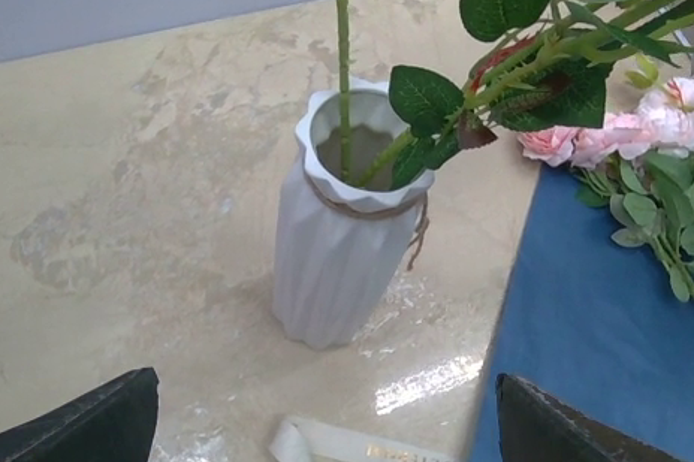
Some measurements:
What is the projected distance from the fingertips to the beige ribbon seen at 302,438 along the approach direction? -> 0.126 m
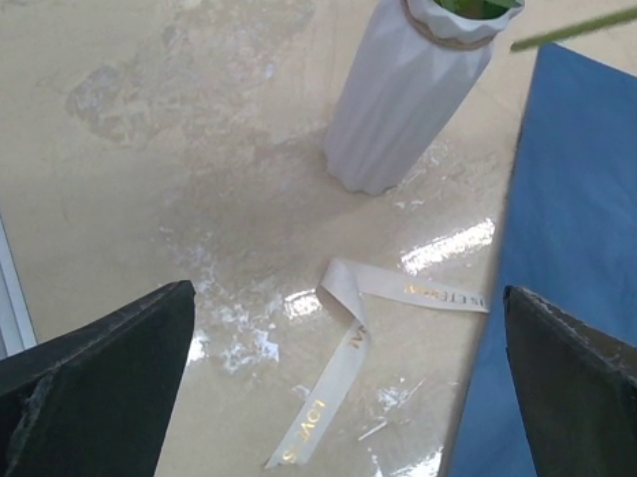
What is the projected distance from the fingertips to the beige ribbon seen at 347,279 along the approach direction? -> 0.170 m
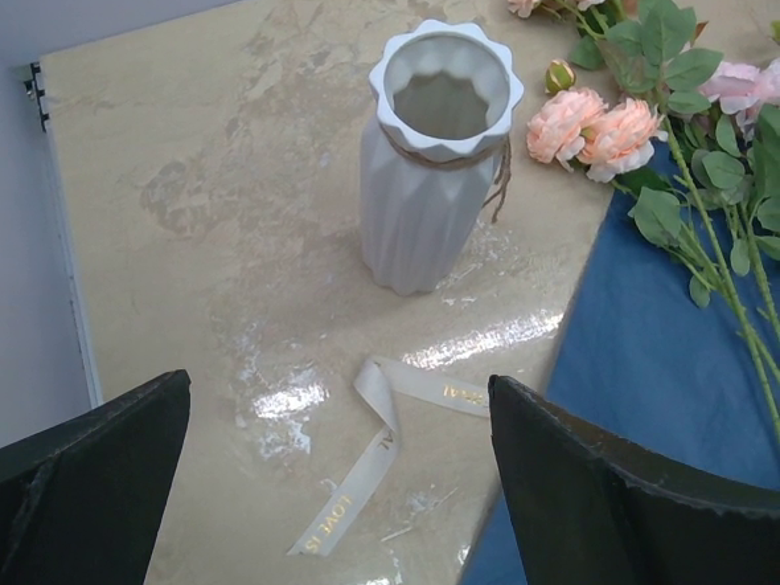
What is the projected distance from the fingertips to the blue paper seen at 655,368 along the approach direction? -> 0.166 m
